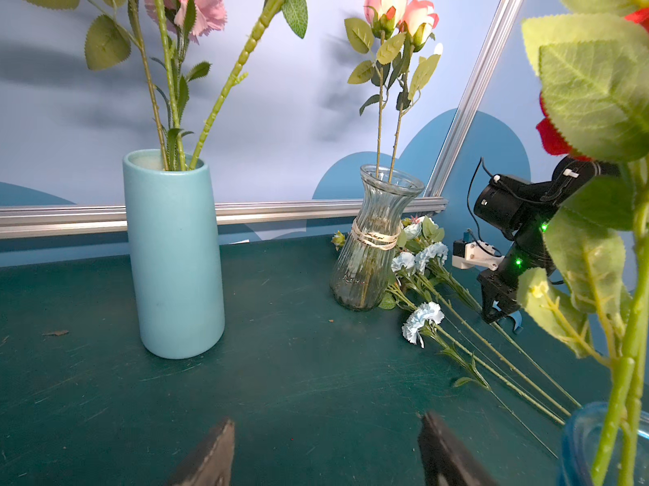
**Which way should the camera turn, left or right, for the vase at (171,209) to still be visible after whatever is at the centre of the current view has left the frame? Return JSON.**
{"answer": "left"}

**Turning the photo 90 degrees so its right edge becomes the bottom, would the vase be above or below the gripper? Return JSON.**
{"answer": "above"}

